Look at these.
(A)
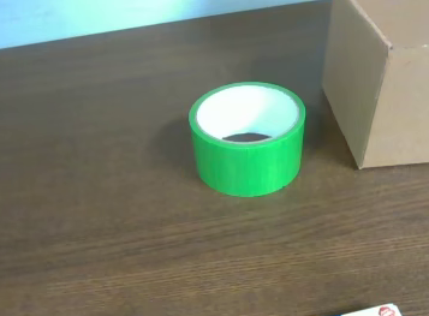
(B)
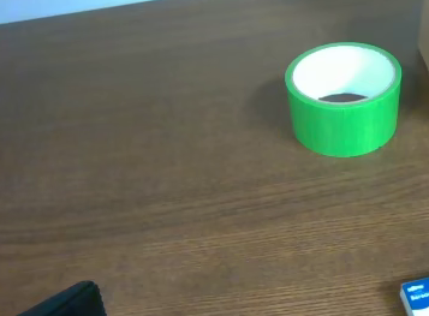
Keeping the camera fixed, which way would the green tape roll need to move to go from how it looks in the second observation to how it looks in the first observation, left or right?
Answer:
Left.
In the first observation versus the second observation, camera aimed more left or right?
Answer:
Right.
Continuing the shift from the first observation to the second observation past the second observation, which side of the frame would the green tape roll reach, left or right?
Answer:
Right.
